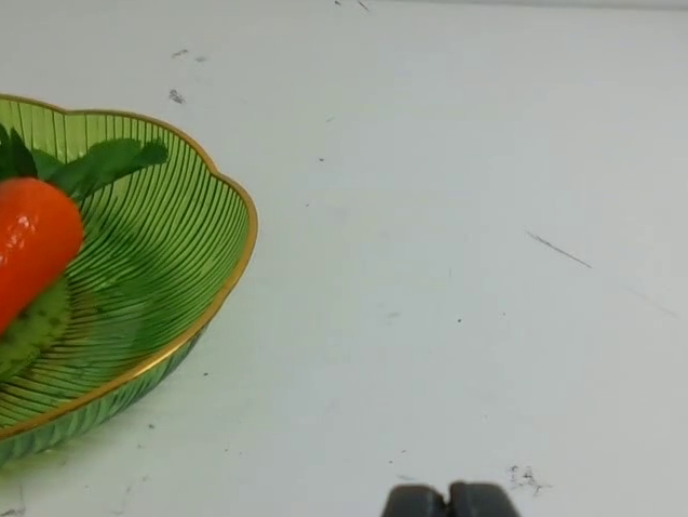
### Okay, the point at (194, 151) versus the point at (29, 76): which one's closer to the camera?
The point at (194, 151).

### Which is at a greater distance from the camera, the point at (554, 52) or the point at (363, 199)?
The point at (554, 52).

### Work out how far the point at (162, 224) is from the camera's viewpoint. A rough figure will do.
0.42 m.

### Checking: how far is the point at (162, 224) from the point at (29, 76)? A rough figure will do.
0.23 m.

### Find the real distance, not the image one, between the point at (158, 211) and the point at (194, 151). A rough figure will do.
0.03 m.

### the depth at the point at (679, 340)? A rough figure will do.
0.39 m.

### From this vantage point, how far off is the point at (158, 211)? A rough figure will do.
0.43 m.

